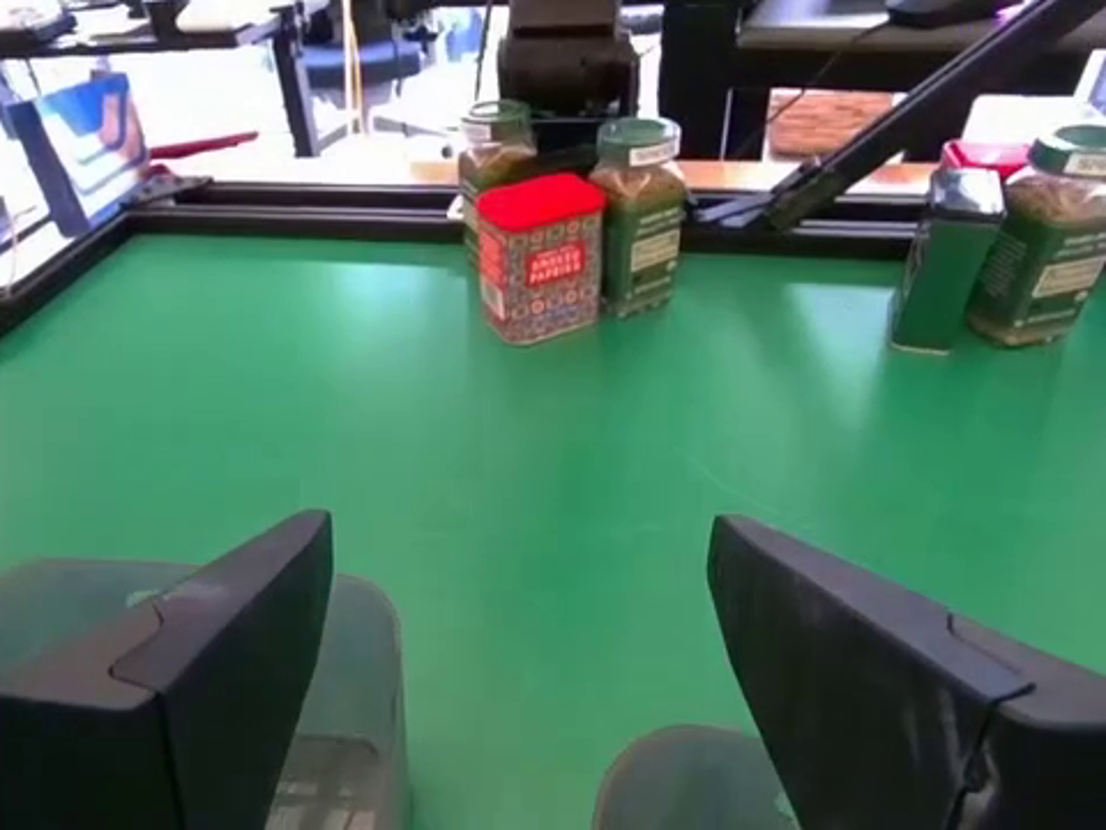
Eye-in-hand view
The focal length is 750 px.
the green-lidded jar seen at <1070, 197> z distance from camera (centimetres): 35.4
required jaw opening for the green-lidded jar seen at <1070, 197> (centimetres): 5.2
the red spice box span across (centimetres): 6.8
